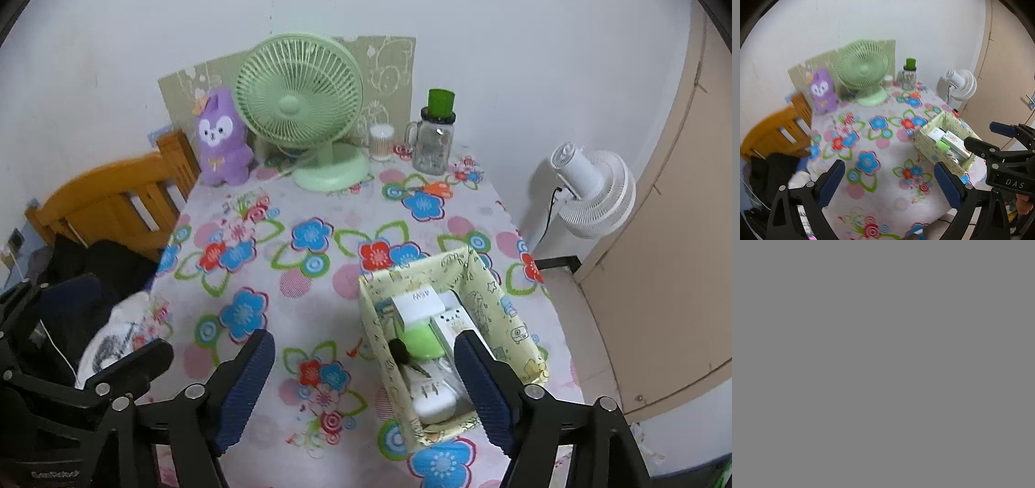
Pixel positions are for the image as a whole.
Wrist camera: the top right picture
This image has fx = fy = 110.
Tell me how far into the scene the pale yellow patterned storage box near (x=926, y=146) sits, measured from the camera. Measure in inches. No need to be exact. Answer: Approximately 13 in.
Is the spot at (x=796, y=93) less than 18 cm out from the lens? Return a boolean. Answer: False
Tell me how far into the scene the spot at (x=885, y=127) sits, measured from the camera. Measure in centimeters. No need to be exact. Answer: The spot at (x=885, y=127) sits about 47 cm away.
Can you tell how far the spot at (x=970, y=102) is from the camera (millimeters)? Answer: It's about 1180 mm away.
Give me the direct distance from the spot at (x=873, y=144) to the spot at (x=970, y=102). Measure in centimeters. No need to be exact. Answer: Just about 141 cm.
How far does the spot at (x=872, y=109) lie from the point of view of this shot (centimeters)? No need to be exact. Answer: Roughly 54 cm from the viewpoint.
